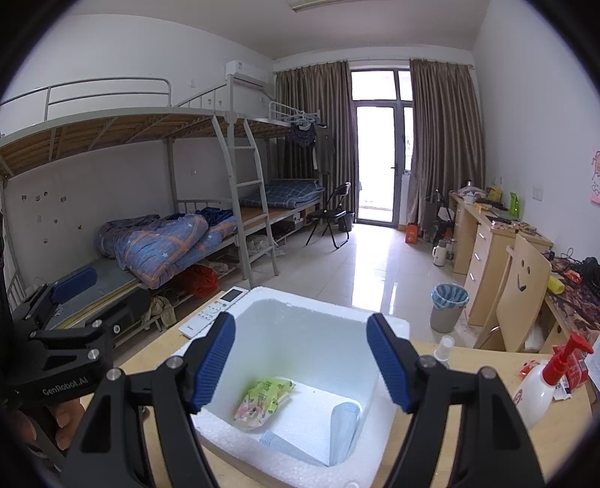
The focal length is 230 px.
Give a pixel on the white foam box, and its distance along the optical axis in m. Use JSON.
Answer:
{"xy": [401, 328], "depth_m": 0.189}

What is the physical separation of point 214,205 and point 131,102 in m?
1.506

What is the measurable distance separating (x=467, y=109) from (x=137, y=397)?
374.7cm

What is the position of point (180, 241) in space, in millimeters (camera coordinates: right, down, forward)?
(-725, -85, 1262)

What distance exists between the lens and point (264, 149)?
3465 mm

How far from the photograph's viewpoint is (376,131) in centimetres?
301.1

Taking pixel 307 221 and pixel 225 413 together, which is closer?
pixel 225 413

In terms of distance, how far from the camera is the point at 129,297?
111mm

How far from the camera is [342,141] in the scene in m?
3.139

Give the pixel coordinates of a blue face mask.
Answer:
(338,432)

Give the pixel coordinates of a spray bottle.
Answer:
[544, 383]

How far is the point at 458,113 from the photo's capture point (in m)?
2.172

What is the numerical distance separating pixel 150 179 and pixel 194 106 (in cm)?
97.3

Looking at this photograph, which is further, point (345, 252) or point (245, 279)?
point (345, 252)

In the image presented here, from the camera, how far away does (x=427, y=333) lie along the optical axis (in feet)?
4.333

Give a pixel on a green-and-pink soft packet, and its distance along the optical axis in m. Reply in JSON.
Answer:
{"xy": [264, 398], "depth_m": 0.233}

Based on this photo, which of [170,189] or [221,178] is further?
[221,178]

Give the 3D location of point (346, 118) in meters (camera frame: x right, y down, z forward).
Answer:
(0.698, -2.072, 2.985)

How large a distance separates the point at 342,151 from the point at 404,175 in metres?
1.006

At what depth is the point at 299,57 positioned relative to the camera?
2836 mm

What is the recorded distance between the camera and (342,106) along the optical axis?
2.936m
